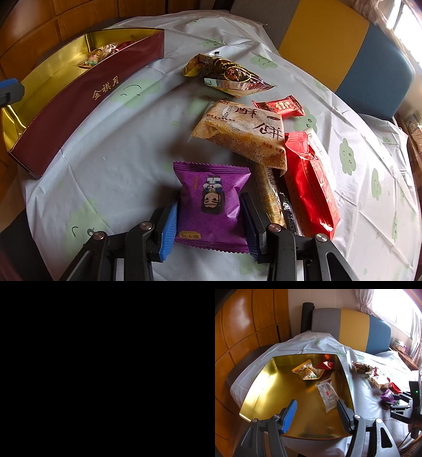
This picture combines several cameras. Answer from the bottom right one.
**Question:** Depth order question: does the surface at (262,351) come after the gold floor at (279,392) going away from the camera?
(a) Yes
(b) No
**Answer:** a

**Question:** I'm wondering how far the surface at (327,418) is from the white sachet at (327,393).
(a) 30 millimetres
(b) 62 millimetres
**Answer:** b

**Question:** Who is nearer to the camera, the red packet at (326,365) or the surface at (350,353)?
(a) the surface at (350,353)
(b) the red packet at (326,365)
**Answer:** b

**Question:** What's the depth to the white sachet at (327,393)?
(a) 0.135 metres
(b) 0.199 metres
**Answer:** b

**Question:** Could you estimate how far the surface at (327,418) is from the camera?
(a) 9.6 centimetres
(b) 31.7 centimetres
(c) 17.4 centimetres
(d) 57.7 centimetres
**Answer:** c

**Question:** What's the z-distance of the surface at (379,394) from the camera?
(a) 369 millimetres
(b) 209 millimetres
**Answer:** b

